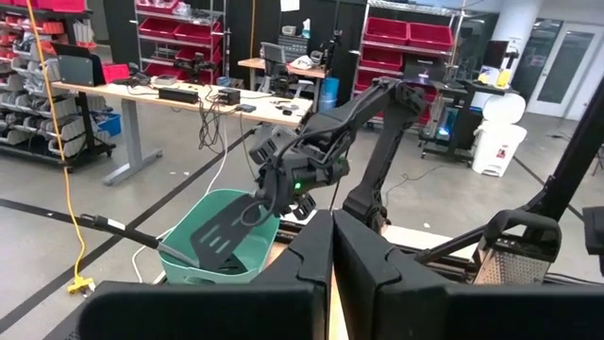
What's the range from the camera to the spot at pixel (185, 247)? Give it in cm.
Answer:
Maybe 62.4 cm.
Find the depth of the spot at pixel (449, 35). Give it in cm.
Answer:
The depth is 381.8 cm.
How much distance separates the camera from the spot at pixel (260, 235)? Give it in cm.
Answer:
The camera is 77.2 cm from the spot at pixel (260, 235).
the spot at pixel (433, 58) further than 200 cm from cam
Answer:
yes
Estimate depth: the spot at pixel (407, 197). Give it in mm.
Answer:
About 2899 mm from the camera.
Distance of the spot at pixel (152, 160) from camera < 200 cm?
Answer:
no
